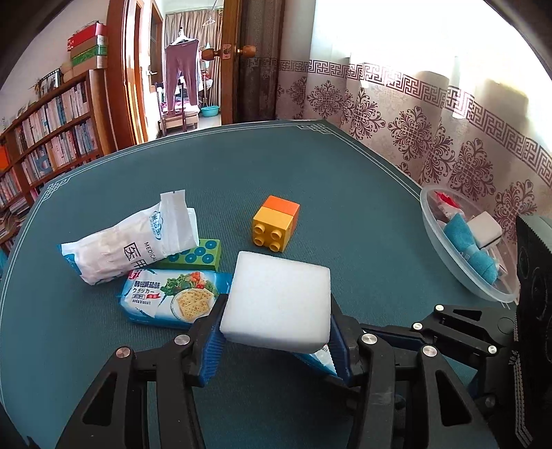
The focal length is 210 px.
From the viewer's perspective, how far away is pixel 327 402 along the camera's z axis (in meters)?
0.113

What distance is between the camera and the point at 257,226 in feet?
0.597

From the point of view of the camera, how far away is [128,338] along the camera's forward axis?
12.7 centimetres

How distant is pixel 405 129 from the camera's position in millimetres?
396

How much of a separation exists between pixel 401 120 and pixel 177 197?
0.515m

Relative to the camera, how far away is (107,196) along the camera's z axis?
9.43 inches

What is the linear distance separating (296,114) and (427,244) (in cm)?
77.1

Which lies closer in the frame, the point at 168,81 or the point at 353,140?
the point at 353,140

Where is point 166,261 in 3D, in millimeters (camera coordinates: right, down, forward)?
(-94, 16, 162)

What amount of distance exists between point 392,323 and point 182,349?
0.538ft

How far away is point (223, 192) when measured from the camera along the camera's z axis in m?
0.256

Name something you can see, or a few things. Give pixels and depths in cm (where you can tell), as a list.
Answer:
- white medical bag (128, 247): 13.2 cm
- teal counter (345, 193): 27.8 cm
- white sponge block (276, 304): 9.2 cm
- clear plastic bowl (445, 256)
- green dotted block (194, 256): 17.1 cm

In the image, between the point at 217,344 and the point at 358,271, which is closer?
the point at 217,344

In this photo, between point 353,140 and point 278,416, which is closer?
point 278,416

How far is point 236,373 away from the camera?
0.124 metres

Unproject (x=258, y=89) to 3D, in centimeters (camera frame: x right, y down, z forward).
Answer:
(-8.9, -69.4, 78.2)

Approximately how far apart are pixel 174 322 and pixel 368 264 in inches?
7.13

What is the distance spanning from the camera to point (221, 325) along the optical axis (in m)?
0.086
